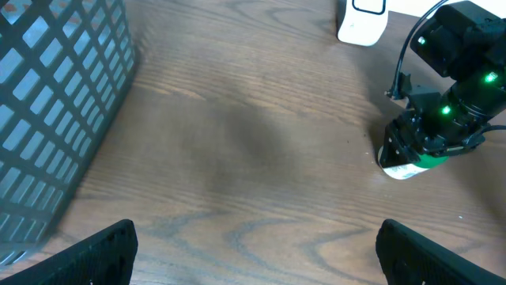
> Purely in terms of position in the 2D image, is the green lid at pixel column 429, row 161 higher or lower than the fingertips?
higher
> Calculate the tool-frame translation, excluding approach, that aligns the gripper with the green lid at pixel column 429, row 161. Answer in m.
0.246 meters to the right, 0.110 meters down
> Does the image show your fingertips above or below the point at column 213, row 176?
below
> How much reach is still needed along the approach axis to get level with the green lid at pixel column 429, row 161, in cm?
about 24.0 centimeters
